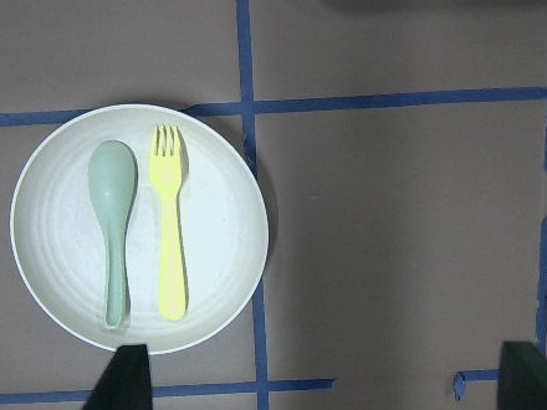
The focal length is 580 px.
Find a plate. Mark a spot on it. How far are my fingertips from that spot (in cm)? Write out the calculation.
Where the fingertips would meet: pixel (322, 357), depth ≈ 15.9 cm
Plate: pixel (215, 231), depth ≈ 47.5 cm
Ahead = object depth - fingertip depth = 47.5 - 15.9 = 31.6 cm
Right of the fingertips ≈ -6.5 cm
Down from the fingertips ≈ -2.6 cm
Total distance = √(ahead² + right² + down²) = √(31.6² + (-6.5)² + (-2.6)²) = 32.4 cm
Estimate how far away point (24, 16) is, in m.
0.438
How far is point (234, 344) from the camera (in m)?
0.502
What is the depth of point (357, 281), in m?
0.488
